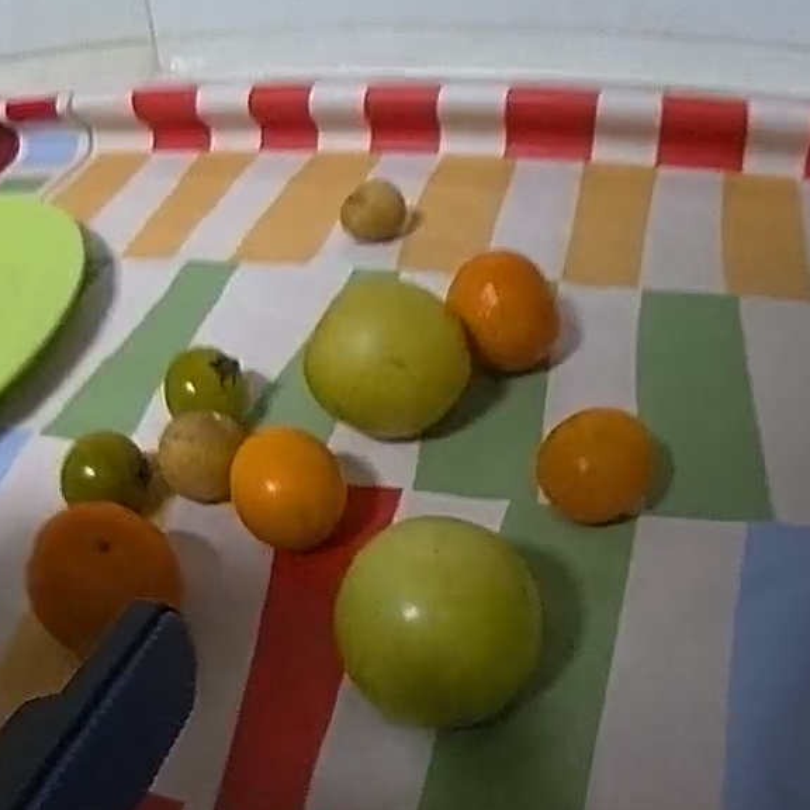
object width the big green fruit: 4.8 centimetres
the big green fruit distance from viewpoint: 17.7 centimetres
